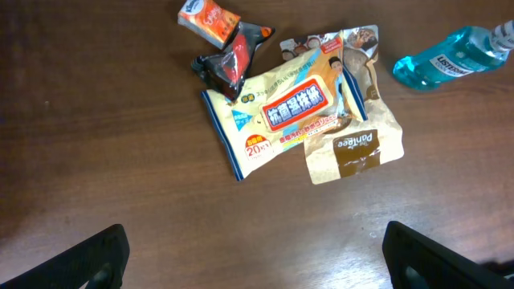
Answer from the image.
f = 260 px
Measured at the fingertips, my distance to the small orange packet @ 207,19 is 34.1cm.
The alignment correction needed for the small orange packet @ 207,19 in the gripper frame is 6.9cm to the left and 7.0cm up.
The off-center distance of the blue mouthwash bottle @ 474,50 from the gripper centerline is 27.8cm to the right.
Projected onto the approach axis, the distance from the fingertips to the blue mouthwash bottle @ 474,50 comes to 28.0cm.
